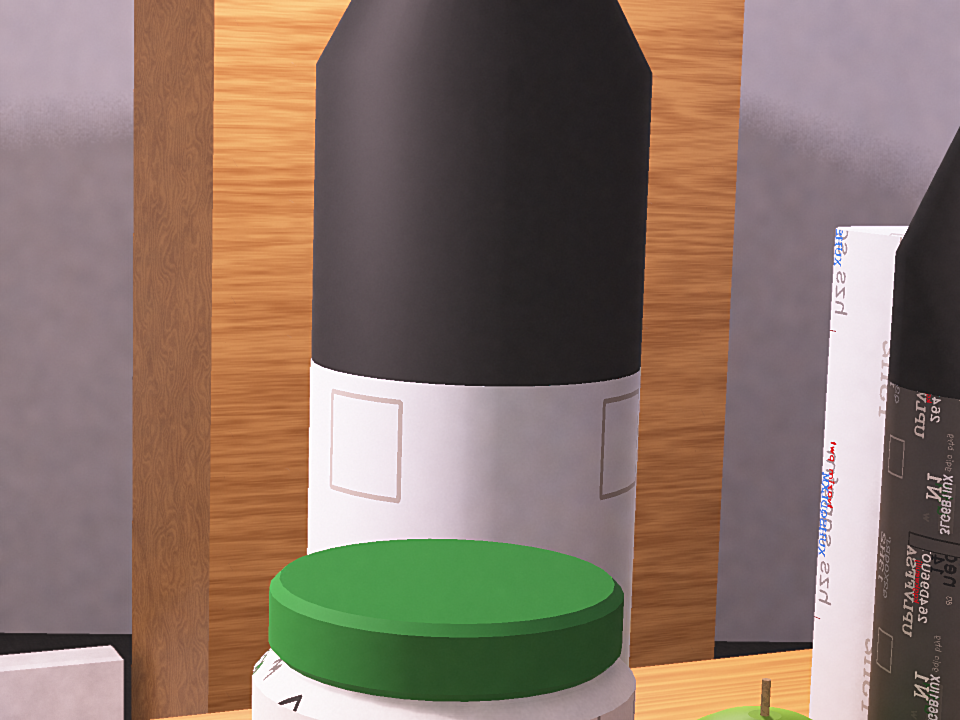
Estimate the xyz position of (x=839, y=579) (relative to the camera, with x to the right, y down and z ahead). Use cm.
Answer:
(12.0, 7.4, 63.2)

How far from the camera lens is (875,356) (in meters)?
0.611

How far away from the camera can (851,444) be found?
2.046 feet

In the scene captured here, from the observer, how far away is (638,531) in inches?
84.80

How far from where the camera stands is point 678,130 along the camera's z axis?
6.900ft

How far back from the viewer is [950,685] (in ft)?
1.669

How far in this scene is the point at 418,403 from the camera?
465mm

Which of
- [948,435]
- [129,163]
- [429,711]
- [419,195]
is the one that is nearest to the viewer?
[429,711]

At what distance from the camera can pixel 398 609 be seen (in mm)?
358

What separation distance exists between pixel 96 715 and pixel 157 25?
2.643 ft

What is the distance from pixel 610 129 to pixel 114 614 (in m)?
3.075

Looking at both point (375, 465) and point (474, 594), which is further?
point (375, 465)

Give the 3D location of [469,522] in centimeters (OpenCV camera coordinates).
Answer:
(-0.3, 4.0, 46.6)

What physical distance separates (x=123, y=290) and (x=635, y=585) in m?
1.476

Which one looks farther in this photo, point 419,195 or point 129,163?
point 129,163

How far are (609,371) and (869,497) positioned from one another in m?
0.173

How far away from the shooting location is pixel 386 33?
46.2 cm
